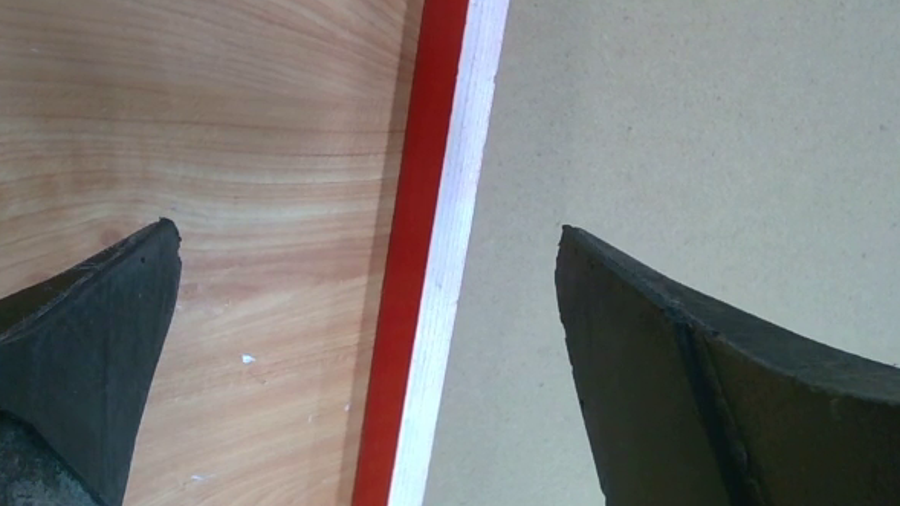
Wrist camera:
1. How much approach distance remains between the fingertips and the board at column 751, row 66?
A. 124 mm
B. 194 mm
A
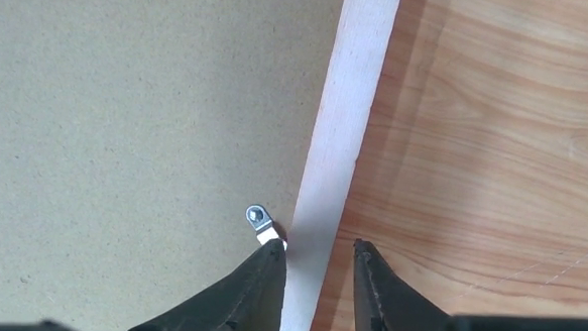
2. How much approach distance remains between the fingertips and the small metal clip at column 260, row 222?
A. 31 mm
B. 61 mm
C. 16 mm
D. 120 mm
C
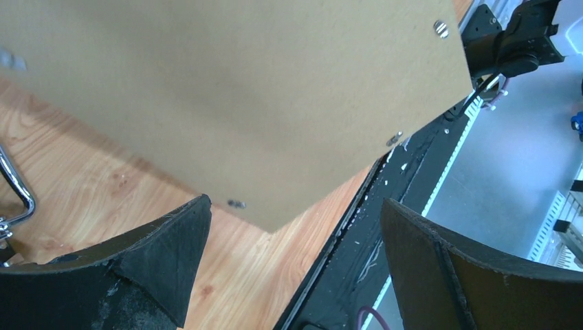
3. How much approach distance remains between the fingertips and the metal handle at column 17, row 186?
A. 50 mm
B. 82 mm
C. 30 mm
B
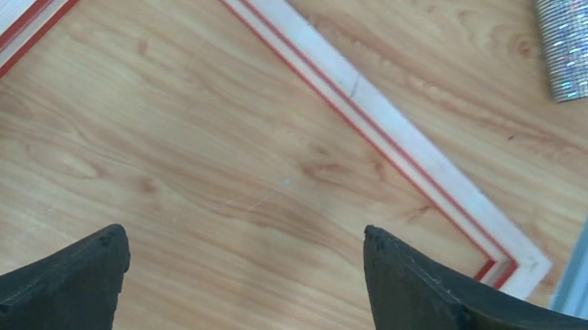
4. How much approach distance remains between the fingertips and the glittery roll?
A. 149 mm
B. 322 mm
A
